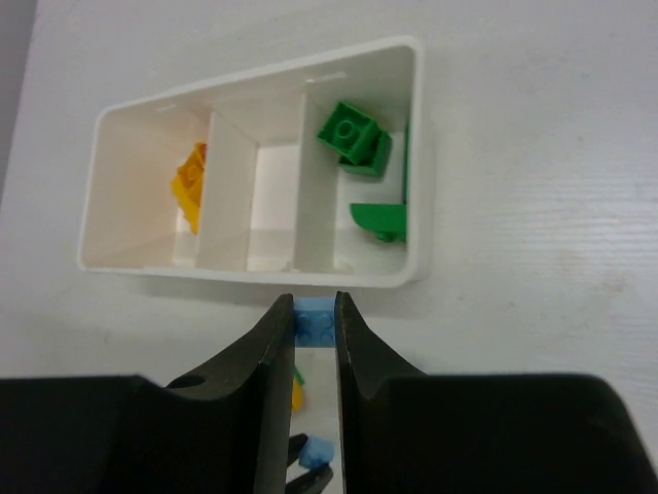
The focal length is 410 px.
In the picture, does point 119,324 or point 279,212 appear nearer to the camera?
point 279,212

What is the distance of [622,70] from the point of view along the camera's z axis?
0.257 m

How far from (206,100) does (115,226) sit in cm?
14.4

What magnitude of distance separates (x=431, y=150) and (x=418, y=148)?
0.249ft

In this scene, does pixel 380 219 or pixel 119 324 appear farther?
pixel 119 324

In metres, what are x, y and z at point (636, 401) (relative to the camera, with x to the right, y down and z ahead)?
(0.177, 0.088, 0.233)

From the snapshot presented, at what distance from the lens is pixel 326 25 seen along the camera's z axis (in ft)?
1.201

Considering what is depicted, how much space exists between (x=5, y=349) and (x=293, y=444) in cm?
50.5

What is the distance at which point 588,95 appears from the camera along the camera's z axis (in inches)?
10.39

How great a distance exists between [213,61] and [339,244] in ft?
0.838

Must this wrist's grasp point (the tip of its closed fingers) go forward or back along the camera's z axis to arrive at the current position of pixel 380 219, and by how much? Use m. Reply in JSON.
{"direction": "forward", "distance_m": 0.129}

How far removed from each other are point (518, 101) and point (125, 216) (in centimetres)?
33.8

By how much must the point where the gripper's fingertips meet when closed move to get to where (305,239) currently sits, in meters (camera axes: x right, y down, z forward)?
(-0.012, -0.027, 0.135)

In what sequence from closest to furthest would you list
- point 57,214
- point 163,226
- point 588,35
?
point 588,35
point 163,226
point 57,214

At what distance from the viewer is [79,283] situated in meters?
0.479

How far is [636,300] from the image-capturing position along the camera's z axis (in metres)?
0.239

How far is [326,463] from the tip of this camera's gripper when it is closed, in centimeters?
13.6

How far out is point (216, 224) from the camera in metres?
0.326

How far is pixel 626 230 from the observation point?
24.5 cm

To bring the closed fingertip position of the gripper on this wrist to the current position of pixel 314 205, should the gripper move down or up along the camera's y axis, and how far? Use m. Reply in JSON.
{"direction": "up", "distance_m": 0.051}

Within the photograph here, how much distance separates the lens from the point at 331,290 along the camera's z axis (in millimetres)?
329

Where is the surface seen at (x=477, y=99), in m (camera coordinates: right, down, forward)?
(0.108, -0.110, 0.296)

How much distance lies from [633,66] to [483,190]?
0.117m

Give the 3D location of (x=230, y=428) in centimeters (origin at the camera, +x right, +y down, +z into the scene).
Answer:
(-1.3, 2.2, 5.1)

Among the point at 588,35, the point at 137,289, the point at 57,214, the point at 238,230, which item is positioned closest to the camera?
the point at 588,35

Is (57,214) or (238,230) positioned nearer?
(238,230)

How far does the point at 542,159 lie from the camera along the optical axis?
272 millimetres
